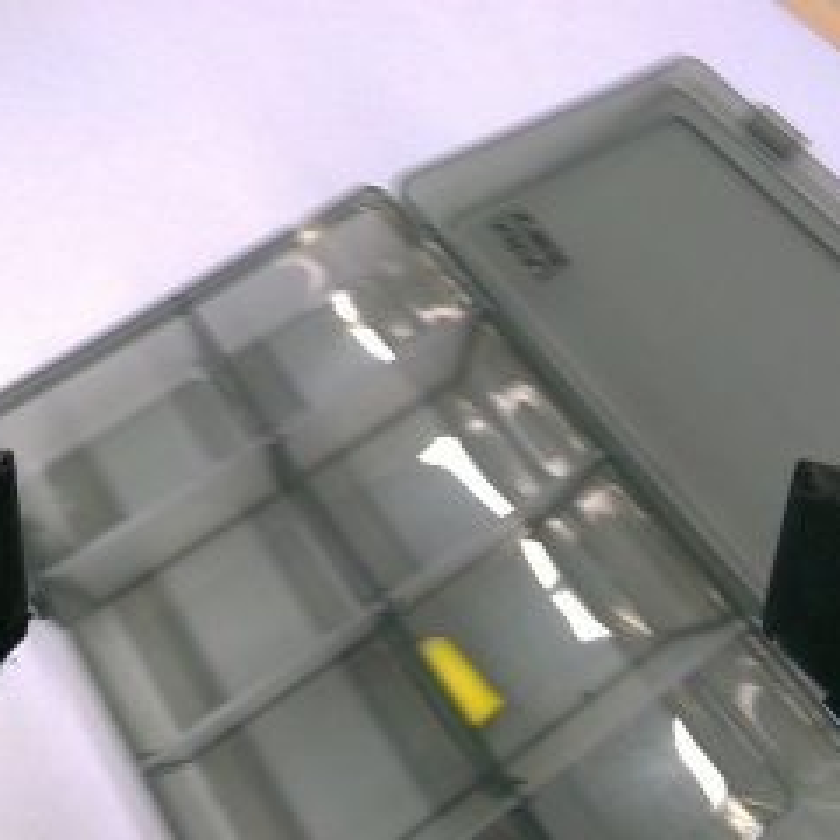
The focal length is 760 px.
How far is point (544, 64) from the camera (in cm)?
28.1
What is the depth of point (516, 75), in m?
0.28
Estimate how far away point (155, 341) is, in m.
0.21
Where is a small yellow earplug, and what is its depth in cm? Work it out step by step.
Position in the image: (474, 698)
Endpoints: (424, 639), (490, 716)
Size in pixels = √((490 − 424)² + (716 − 639)²) = 101 px
Physical size ≈ 2.5 cm
Distance = focal length × physical size ÷ size in pixels = 760 × 2.5 ÷ 101 = 18.8 cm
